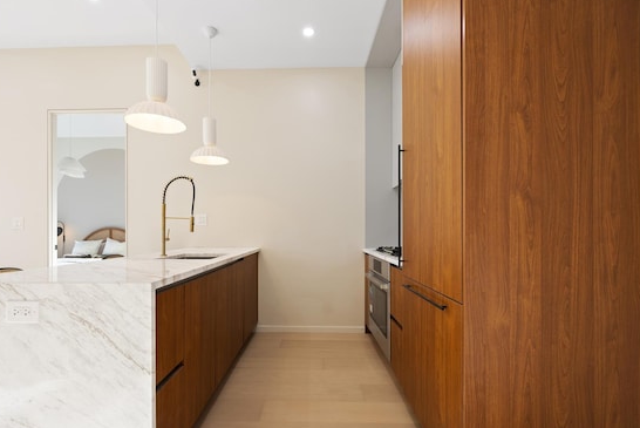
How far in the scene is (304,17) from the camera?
107 inches

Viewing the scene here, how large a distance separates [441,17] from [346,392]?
201 centimetres

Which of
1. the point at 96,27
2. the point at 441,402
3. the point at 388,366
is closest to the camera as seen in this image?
the point at 441,402

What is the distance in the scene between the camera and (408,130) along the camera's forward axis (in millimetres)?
1776

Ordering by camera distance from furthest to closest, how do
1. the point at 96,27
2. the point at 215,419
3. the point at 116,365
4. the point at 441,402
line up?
the point at 96,27 > the point at 215,419 > the point at 441,402 > the point at 116,365

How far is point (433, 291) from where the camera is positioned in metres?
1.44

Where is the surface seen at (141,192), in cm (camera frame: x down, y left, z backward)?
(-21, 181, -341)

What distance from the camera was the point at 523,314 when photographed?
1155 millimetres

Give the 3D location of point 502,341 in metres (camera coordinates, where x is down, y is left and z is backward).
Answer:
(0.42, -0.59, -1.15)

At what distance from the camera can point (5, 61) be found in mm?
3413

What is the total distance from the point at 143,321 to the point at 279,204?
7.94 feet

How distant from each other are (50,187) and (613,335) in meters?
4.35

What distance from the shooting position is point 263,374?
7.67 ft

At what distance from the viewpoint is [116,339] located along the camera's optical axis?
1087 mm

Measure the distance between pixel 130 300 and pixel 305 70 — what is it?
3021 mm

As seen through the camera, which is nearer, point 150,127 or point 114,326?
point 114,326

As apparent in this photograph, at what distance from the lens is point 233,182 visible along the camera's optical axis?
346 cm

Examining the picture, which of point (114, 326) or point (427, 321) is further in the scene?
point (427, 321)

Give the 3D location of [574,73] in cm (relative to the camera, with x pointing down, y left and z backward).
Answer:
(-45, -82, -119)

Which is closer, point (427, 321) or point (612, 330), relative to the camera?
point (612, 330)

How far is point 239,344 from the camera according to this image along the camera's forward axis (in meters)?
2.57

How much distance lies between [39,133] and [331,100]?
9.80 ft

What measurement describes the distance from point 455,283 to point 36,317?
139cm
